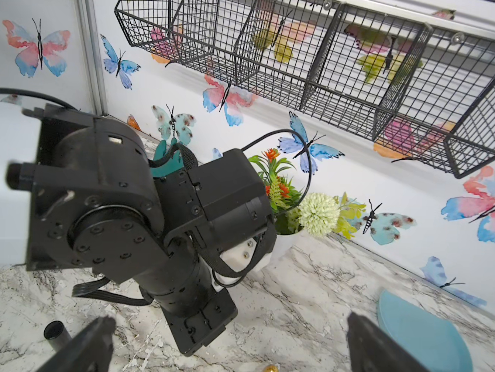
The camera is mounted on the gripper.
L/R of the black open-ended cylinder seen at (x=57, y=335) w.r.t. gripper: left
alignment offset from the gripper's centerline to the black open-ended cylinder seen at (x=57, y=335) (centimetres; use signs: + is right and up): -18.7, -17.0
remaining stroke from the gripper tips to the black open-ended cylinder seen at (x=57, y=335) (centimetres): 11.6
